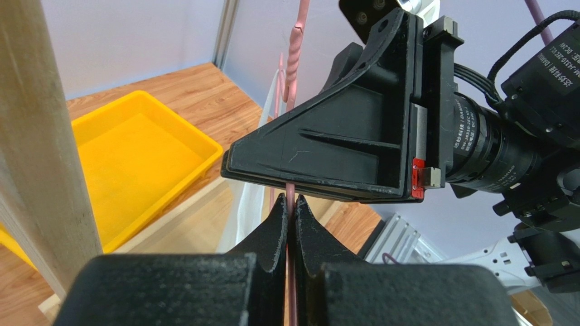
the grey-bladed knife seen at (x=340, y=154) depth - grey-bladed knife not visible
distance from camera to the point at (x=51, y=182) - 73 millimetres
the yellow tray seen at (x=123, y=156) depth value - 621 millimetres
camera range to the point at (x=354, y=194) - 148 millimetres
